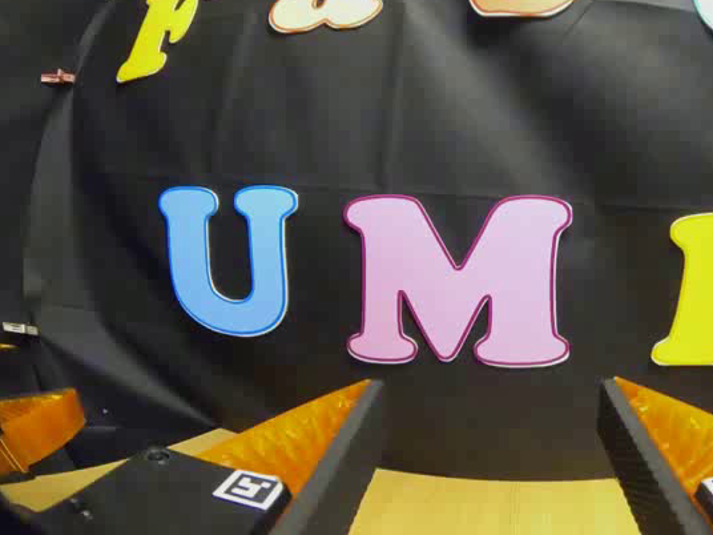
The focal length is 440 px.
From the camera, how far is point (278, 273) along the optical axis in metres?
0.714

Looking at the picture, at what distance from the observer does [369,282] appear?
667mm

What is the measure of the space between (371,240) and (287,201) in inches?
6.28

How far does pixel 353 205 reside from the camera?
0.663 m

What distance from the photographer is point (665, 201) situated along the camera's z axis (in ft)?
1.679

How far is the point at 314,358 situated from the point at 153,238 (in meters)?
0.398

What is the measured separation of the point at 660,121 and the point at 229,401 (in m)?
1.004

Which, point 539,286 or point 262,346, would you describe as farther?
point 262,346

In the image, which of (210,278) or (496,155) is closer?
(496,155)

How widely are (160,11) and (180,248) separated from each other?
2.033 ft

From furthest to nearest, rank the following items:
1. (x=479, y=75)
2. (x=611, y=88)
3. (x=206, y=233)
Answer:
(x=206, y=233)
(x=479, y=75)
(x=611, y=88)

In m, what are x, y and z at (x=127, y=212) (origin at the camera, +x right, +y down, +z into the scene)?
(-0.487, -0.098, 0.790)

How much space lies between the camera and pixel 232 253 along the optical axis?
0.739m

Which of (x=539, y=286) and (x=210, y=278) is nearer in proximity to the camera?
(x=539, y=286)

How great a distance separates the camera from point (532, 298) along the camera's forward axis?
592 millimetres

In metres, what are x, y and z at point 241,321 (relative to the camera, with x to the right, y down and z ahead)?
(-0.212, 0.114, 0.755)

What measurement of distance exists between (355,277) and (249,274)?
195 millimetres

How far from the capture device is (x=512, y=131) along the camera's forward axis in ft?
1.937

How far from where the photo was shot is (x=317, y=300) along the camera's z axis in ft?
2.320

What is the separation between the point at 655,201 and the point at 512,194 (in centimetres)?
22.6

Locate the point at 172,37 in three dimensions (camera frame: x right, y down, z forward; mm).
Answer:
(-450, -513, 747)

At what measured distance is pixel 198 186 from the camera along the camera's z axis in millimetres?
740

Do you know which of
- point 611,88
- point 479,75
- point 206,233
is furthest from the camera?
point 206,233
